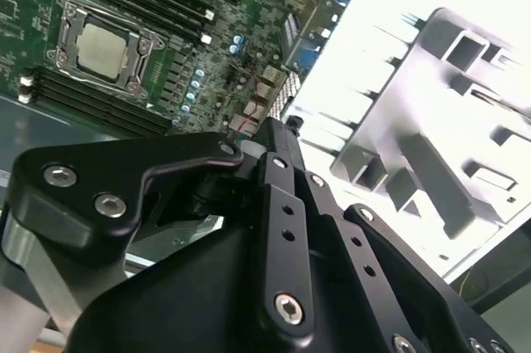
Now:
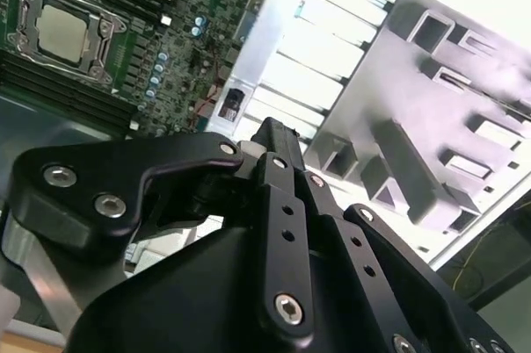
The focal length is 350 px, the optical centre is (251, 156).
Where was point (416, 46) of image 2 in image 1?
[447, 63]
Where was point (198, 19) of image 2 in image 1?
[236, 37]
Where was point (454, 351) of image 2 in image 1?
on the gripper
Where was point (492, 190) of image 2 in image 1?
[515, 200]
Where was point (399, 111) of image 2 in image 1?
[428, 126]
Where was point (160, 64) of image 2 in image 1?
[196, 80]
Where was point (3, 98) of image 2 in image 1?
[40, 113]
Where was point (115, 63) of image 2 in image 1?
[152, 79]
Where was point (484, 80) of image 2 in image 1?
[514, 96]
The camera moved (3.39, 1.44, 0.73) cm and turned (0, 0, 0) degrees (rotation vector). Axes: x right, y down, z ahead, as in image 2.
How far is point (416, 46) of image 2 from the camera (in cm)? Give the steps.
Match in image 1: (447, 63)
Lens distortion: small
Corrected for the turn = (447, 63) rotated by (0, 0, 0) degrees = (447, 63)
Shift in x = 447 - 416 = 31 px
Pixels from centre = 447 - 251 = 196 px
Depth = (focal length * move right - pixels from centre * move ahead) / shift = (350 * 3.39 - 196 * 0.73) / 31 = (1186.5 - 143.08) / 31 = 1043.42 / 31 = 33.7 cm
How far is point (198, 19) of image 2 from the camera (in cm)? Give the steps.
Match in image 1: (236, 37)
Lens distortion: small
Corrected for the turn = (236, 37) rotated by (0, 0, 0) degrees = (236, 37)
Shift in x = 236 - 198 = 38 px
Pixels from centre = 236 - 251 = -15 px
Depth = (focal length * move right - pixels from centre * move ahead) / shift = (350 * 3.39 - (-15) * 0.73) / 38 = (1186.5 - (-10.95)) / 38 = 1197.45 / 38 = 31.5 cm
